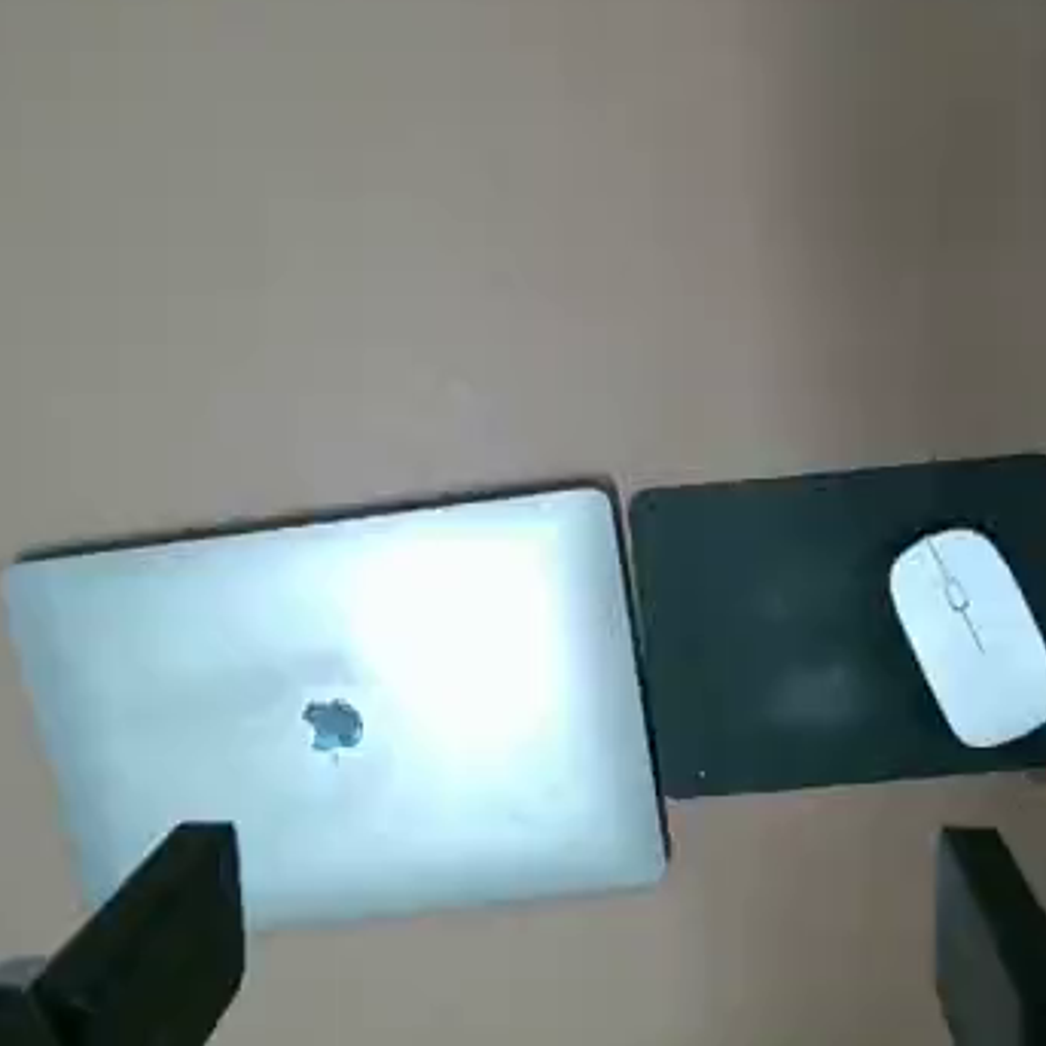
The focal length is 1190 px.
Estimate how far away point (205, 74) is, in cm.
53.8
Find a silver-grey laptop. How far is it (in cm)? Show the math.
Location: (401, 693)
Edges: (54, 759), (638, 682)
Span in pixels = sqrt((638 - 54)^2 + (759 - 682)^2) = 589 px
Real span: about 29.9 cm
Distance from the camera = focal length * real span / span in pixels = 1190 * 29.9 / 589 = 60.4 cm
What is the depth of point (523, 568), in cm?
57.2
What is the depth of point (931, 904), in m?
0.616
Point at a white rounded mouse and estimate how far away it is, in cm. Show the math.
Location: (977, 641)
Edges: (927, 537), (1021, 735)
Span in pixels = sqrt((1021 - 927)^2 + (735 - 537)^2) = 219 px
Real span: about 11.1 cm
Distance from the camera = focal length * real span / span in pixels = 1190 * 11.1 / 219 = 60.3 cm
